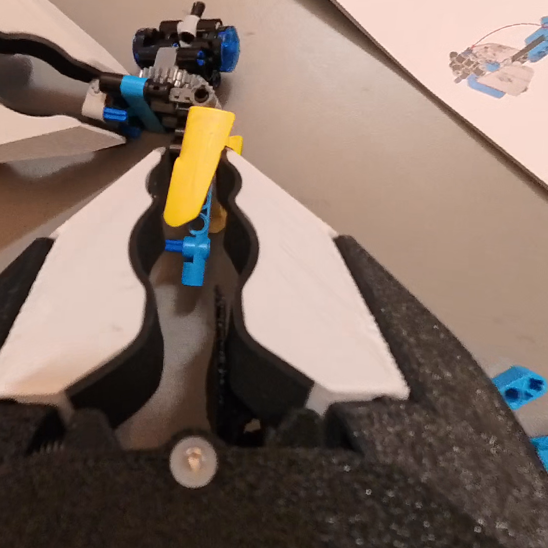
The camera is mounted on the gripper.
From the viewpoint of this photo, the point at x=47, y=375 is 64 mm away.
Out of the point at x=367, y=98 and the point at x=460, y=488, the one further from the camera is the point at x=367, y=98.
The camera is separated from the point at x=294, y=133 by 161 mm.
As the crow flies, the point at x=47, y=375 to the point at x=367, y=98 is 147 mm.
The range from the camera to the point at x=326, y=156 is 162 mm.
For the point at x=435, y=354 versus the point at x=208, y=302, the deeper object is the point at x=208, y=302.
